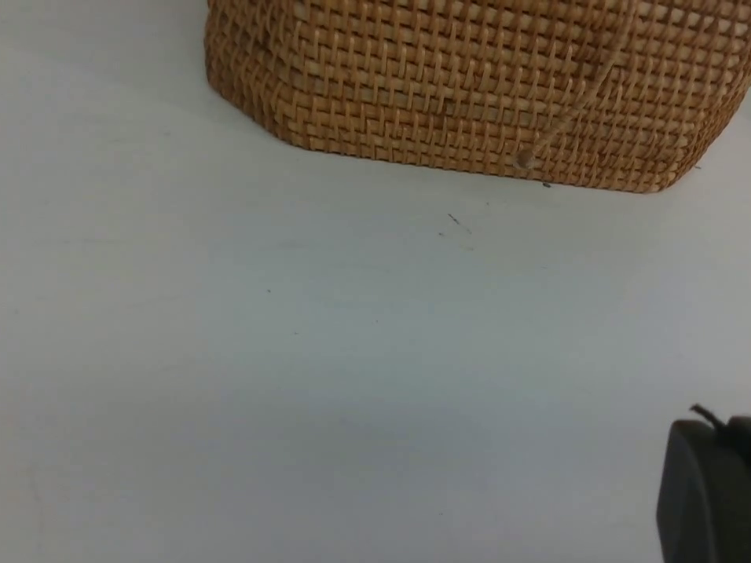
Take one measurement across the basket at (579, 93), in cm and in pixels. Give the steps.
Real span ≈ 23.1 cm
Edges: (222, 96), (742, 96)
Span in pixels = 742 - 222 = 520 px
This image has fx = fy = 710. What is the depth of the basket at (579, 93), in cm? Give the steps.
Depth = focal length × real span / span in pixels = 710 × 23.1 / 520 = 31.5 cm
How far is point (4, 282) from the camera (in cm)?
22.4
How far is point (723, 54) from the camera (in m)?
0.294
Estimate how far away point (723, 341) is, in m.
0.305
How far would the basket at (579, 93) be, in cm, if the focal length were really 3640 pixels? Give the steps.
Depth = focal length × real span / span in pixels = 3640 × 23.1 / 520 = 161.7 cm
